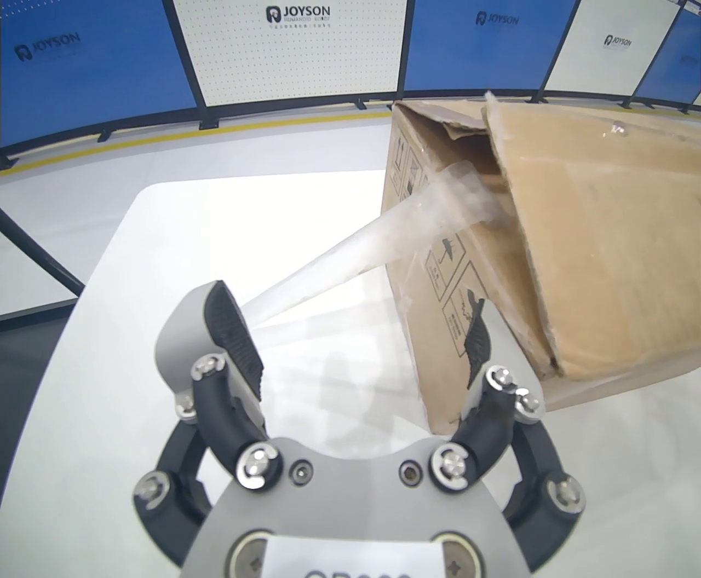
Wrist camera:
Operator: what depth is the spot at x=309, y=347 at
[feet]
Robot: Somewhere near 0.9 ft.
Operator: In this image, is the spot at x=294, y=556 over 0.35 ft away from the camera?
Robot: no
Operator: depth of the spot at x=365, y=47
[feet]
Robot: 5.7 ft from the camera.
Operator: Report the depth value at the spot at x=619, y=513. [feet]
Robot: I'd say 0.6 ft.
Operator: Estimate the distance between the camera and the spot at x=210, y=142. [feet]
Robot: 5.9 ft from the camera.
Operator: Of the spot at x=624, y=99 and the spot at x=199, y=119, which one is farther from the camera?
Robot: The farther one is the spot at x=624, y=99.
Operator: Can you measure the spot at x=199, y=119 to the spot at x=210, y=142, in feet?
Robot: 1.0 ft or so.
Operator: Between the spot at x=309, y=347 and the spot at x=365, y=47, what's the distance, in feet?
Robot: About 7.5 ft, straight-line.
